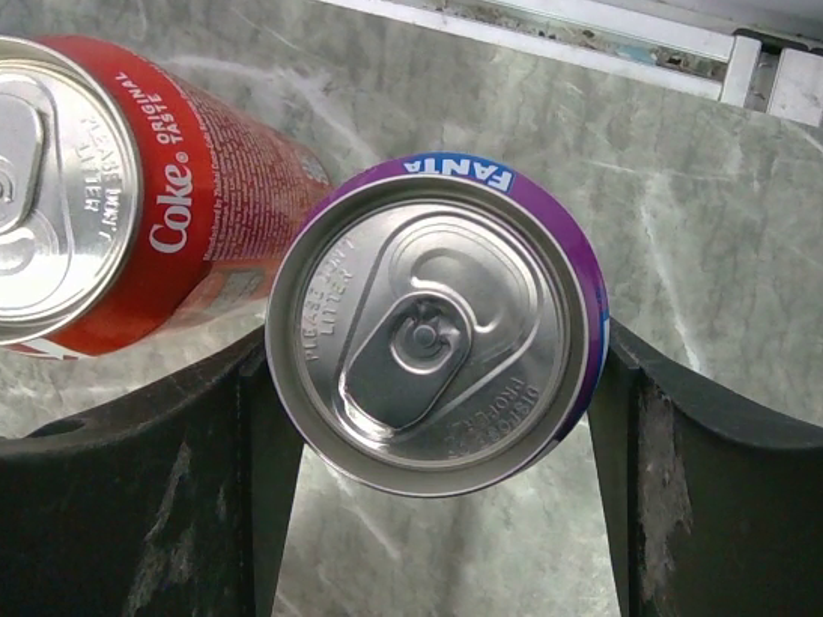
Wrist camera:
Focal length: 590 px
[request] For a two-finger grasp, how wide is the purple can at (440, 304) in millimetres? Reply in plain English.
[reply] 60 millimetres or so.
